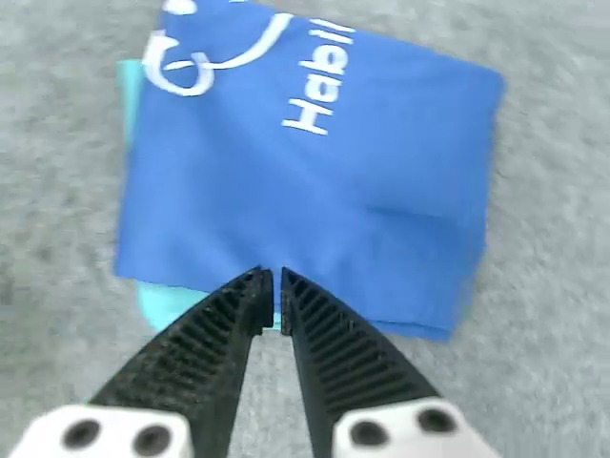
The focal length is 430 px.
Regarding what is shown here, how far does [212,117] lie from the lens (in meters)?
0.222

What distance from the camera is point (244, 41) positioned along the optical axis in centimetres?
22.3

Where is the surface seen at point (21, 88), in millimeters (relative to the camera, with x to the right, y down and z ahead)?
(-147, -72, 229)

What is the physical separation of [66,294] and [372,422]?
206 mm

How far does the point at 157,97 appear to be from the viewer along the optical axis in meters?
0.221

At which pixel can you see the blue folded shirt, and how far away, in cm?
(315,192), 22.8 cm

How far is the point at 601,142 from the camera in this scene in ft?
0.892

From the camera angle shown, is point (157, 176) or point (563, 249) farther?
point (563, 249)

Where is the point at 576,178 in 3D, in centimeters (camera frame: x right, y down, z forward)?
(17.1, -2.8, 26.9)

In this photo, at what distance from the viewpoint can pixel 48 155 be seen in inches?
9.04

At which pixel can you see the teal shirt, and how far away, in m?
[162, 303], 0.215 m

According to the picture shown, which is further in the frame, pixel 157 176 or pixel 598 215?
pixel 598 215

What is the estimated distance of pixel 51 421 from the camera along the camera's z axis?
0.074 meters

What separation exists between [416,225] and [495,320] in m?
0.082

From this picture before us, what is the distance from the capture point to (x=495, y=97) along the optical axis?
10.04 inches

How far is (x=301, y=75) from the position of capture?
227 mm

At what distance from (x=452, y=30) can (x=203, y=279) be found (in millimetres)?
206

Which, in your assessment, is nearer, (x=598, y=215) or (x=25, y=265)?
(x=25, y=265)
